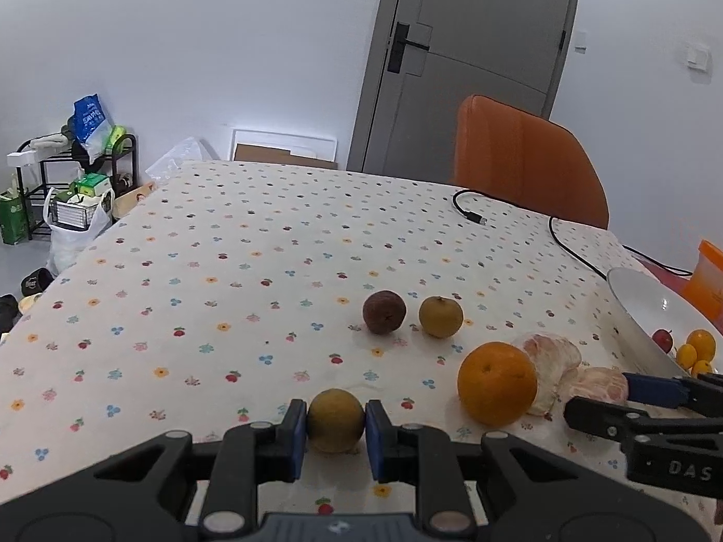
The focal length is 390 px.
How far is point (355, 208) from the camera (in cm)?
39.4
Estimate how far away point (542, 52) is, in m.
1.285
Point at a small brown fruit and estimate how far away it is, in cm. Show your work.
Position in the image: (336, 420)
Opposite edges: (336, 388), (336, 454)
Size in the image = 454 - 388 = 66 px
Actual size ~ 2.6 cm
Depth = focal length * actual size / size in the image = 390 * 2.6 / 66 = 15.4 cm
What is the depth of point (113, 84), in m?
1.319
